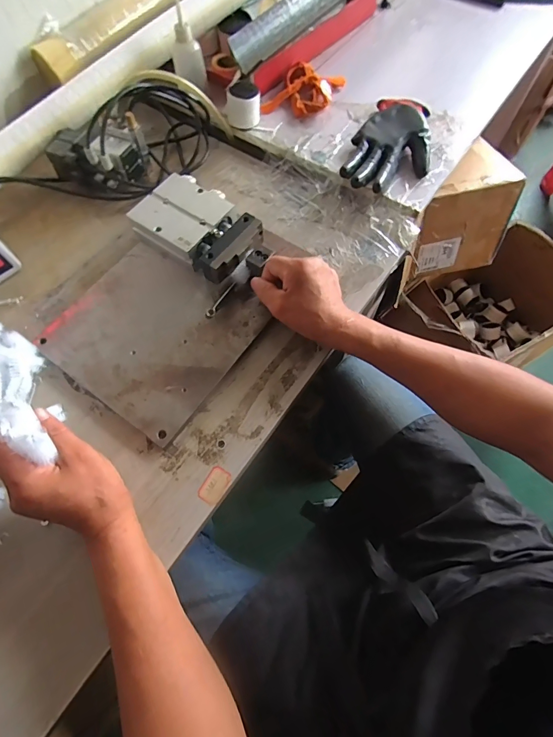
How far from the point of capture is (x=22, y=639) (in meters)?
0.349

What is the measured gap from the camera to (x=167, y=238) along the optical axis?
0.471 m

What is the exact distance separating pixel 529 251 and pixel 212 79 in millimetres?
907

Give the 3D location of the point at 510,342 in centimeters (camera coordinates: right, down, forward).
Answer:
(69.3, -7.6, 109.5)

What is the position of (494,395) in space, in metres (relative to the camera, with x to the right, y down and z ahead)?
(0.214, 0.027, 0.364)

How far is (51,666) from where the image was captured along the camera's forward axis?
0.344 metres

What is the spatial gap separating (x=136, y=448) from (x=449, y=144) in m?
0.635

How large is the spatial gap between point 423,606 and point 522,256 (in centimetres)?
99.8

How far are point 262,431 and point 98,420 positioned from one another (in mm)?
193

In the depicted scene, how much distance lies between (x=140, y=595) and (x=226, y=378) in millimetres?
228

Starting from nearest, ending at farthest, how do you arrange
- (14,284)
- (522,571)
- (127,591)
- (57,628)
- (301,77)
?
(127,591), (57,628), (522,571), (14,284), (301,77)

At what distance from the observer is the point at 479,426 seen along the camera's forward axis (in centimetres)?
39.3

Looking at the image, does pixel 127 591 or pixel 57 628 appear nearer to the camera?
pixel 127 591

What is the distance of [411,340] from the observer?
403 millimetres

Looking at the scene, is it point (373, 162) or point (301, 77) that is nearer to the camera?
point (373, 162)

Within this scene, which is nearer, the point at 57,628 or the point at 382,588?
the point at 57,628

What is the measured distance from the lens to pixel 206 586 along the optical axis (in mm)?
535

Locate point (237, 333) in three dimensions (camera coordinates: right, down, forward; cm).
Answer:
(-4.8, -4.3, 45.7)

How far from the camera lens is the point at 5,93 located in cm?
56.9

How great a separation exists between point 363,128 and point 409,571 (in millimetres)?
637

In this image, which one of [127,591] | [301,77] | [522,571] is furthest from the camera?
[301,77]

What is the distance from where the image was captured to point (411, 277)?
2.857 ft

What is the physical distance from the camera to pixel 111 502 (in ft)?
1.101
